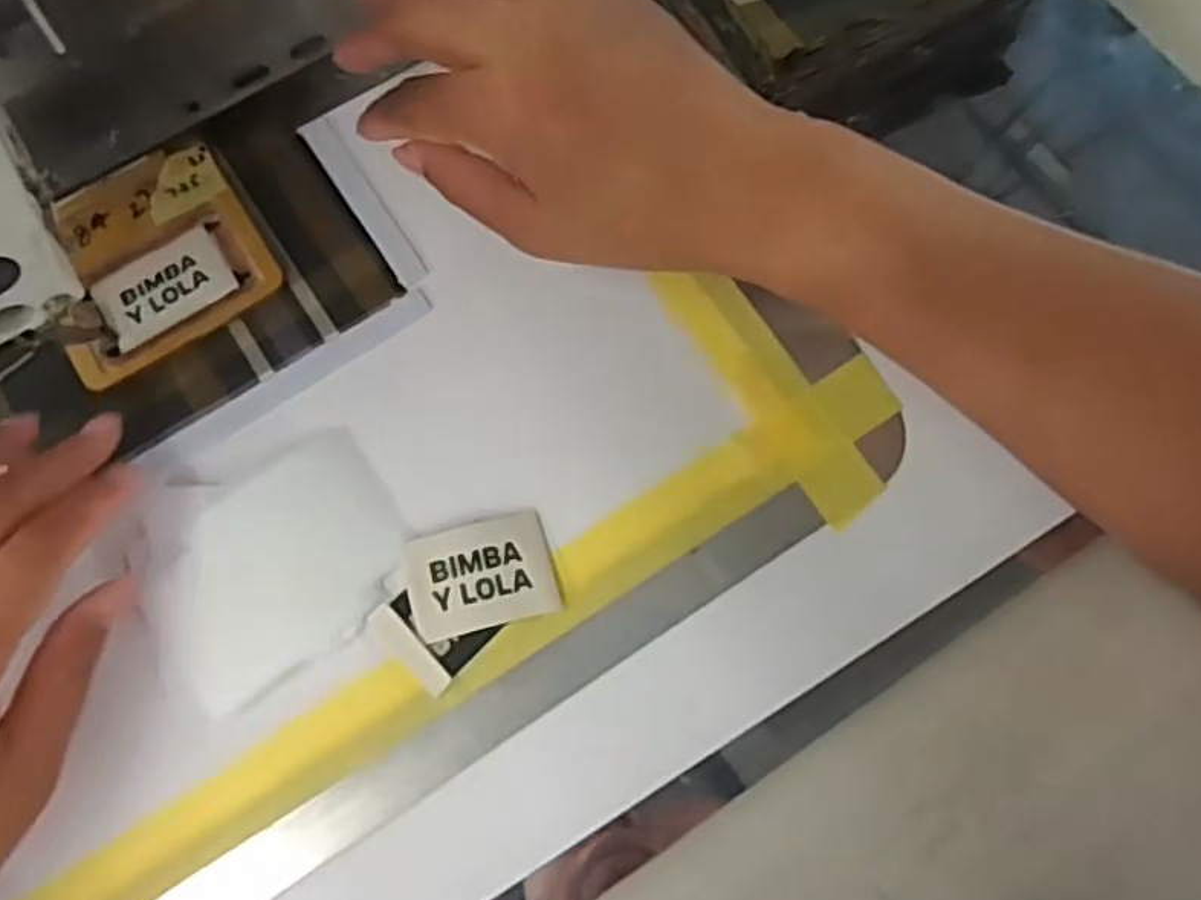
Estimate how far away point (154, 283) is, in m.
0.333
